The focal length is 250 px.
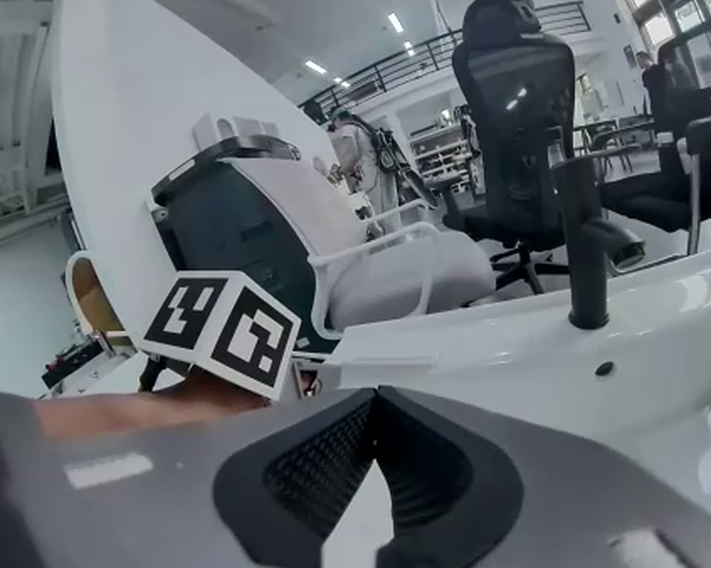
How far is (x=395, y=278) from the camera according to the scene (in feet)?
2.070

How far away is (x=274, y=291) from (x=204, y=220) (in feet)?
1.193

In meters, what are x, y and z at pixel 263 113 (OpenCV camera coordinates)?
(-1.178, -2.073, 2.659)

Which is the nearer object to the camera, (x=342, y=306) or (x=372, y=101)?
(x=342, y=306)

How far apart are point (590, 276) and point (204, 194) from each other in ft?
3.337

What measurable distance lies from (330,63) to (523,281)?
6.015 metres

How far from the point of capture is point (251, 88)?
8.376ft

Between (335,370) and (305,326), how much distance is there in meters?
0.611

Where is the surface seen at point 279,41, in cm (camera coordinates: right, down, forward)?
(-167.8, -493.9, 383.1)

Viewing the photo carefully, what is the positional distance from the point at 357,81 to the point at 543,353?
6287 millimetres

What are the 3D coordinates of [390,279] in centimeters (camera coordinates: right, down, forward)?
(8.8, -1.0, 63.1)

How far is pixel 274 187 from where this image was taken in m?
0.584

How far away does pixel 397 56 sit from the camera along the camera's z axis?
13.052ft

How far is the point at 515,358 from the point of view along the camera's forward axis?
237 mm

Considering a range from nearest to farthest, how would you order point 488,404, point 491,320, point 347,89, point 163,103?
point 488,404 < point 491,320 < point 163,103 < point 347,89

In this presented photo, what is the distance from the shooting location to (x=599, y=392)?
15.9cm

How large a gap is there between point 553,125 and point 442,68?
4961mm

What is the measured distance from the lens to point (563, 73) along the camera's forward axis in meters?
0.481

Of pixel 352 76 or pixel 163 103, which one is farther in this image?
pixel 352 76

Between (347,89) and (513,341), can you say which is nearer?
(513,341)

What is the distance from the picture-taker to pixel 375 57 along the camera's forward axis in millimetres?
4187

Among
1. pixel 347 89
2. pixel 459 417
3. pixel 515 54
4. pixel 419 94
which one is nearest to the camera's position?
pixel 459 417

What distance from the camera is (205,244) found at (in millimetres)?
868
